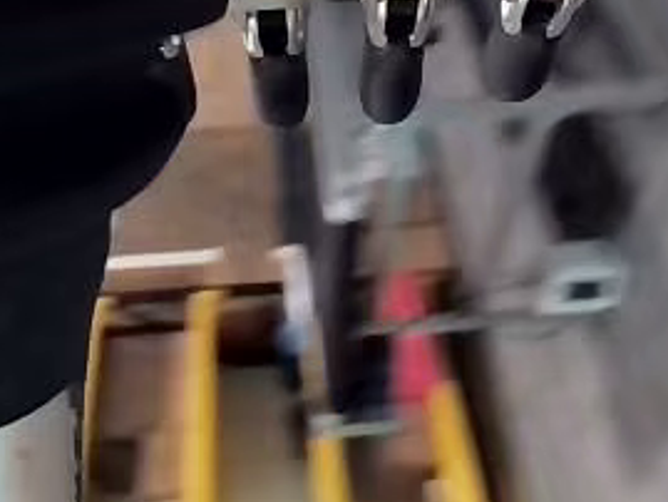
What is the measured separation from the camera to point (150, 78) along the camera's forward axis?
6.2 centimetres

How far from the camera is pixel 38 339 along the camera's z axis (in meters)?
0.074

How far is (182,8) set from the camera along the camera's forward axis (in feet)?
0.191

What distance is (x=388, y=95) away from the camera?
20.8 centimetres

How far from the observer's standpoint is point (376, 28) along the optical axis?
0.485 feet

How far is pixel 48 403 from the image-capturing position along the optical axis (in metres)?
0.082

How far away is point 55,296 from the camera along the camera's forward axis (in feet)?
0.235
